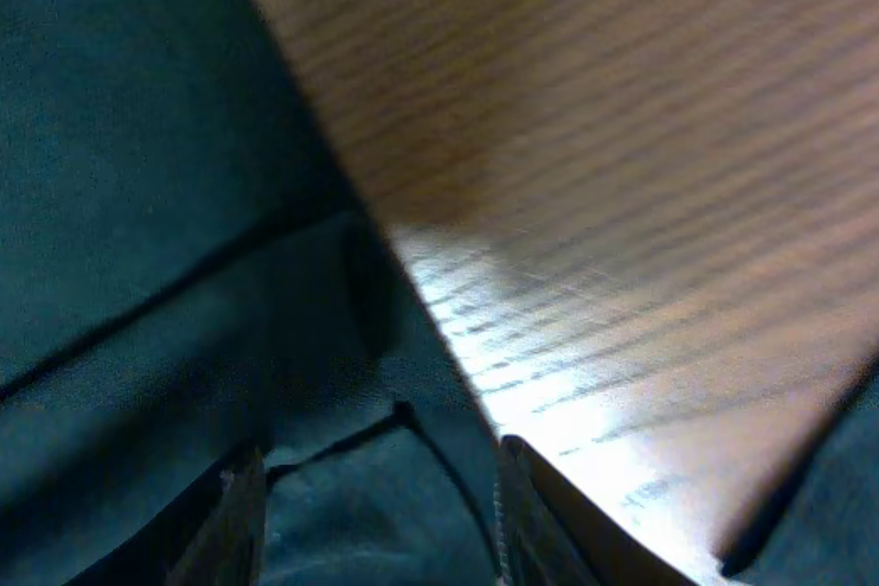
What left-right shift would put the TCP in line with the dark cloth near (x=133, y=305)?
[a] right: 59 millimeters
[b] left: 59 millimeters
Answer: b
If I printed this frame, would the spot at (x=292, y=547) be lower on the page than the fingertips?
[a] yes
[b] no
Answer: a
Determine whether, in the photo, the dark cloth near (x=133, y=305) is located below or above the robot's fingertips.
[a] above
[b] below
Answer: a
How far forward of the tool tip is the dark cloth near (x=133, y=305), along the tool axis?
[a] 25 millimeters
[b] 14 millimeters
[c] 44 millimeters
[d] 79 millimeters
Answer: c
